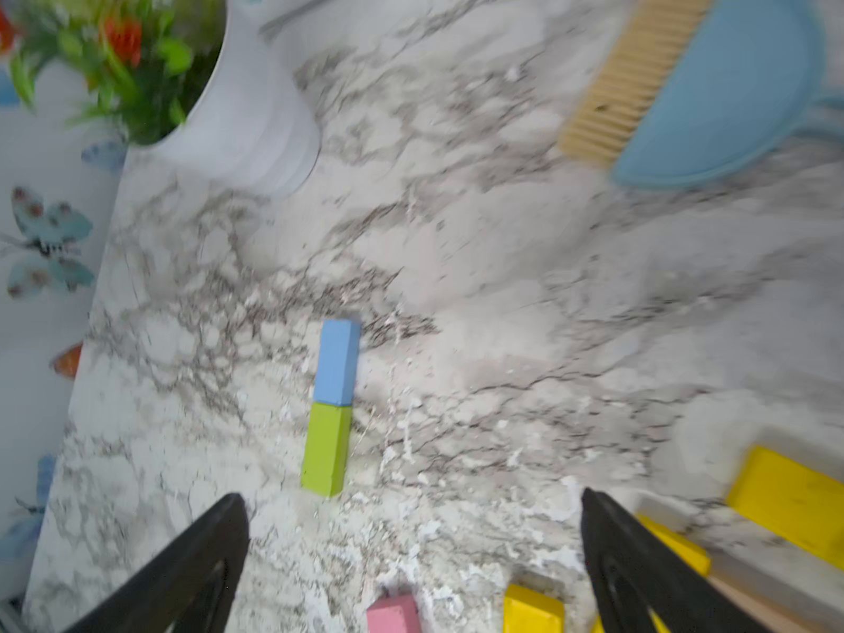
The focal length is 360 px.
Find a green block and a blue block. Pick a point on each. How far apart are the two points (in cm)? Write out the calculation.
Green block: at (326, 449), depth ≈ 26.4 cm
Blue block: at (340, 333), depth ≈ 27.7 cm
Difference across the image ≈ 8.1 cm
Depth difference = 27.7 − 26.4 = 1.3 cm
Straight-line distance = √(difference across the image² + depth difference²) = √(8.1² + 1.3²) = 8.2 cm
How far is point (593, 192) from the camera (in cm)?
22.3
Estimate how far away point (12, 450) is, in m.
0.49
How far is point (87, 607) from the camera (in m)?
0.39
